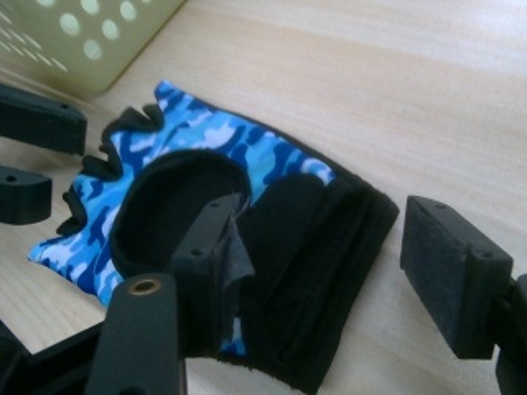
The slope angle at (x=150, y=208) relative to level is 18°.
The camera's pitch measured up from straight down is 32°.
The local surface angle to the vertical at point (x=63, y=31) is 3°.
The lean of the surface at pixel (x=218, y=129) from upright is 86°.
